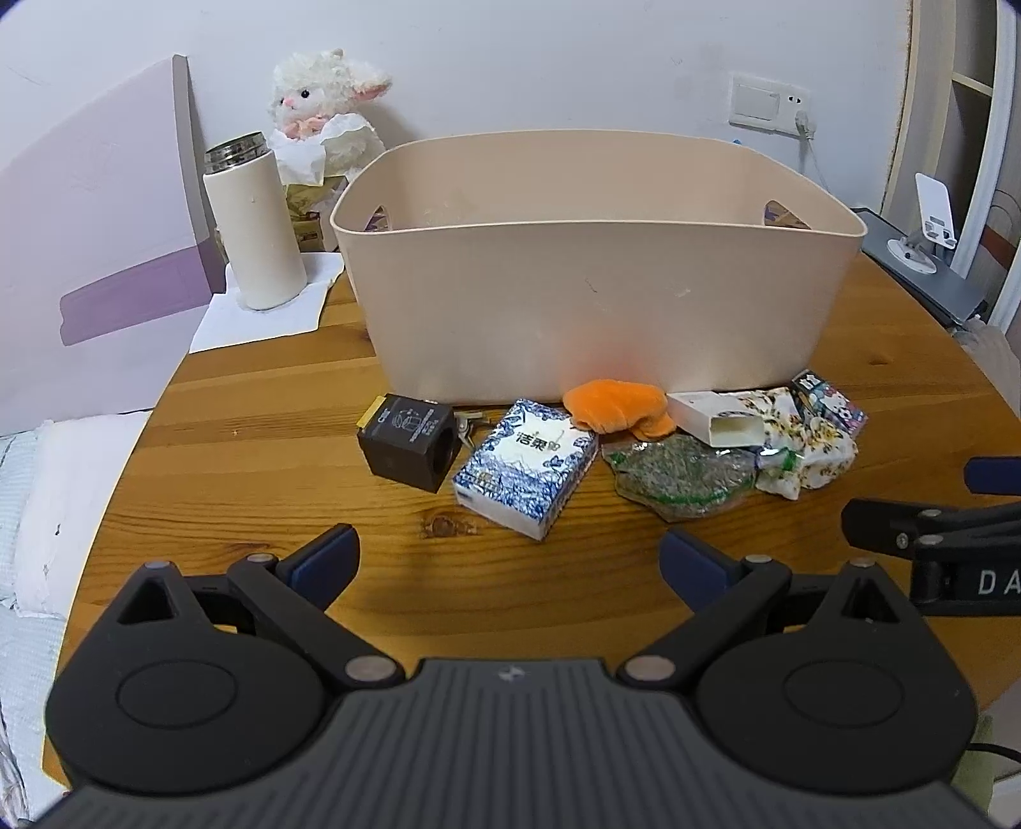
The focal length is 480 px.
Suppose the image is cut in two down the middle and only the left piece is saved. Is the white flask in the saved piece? Yes.
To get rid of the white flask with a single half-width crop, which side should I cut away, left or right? Left.
